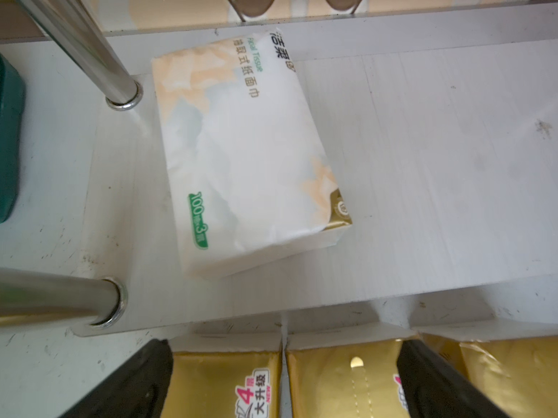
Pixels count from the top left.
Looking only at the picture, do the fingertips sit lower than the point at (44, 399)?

no

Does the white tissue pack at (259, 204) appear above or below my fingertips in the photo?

above

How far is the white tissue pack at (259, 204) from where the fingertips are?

roughly 6.1cm

